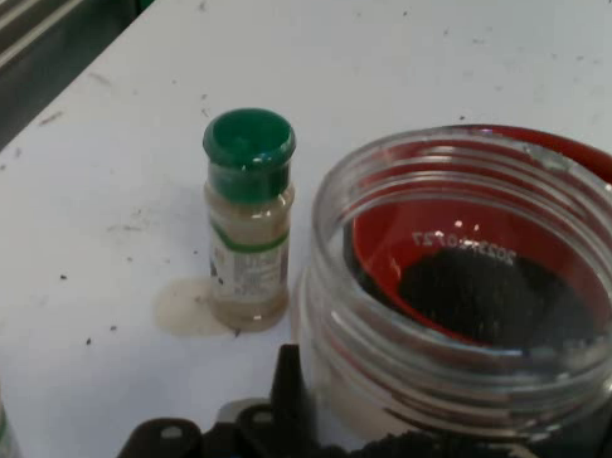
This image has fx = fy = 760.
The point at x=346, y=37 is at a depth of 59.4 cm.
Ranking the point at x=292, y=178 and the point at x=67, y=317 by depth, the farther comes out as the point at x=292, y=178.
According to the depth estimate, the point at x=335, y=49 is 57.8 cm from the camera.
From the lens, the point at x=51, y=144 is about 47.5 cm away.
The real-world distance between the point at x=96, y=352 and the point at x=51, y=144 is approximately 17.8 cm.
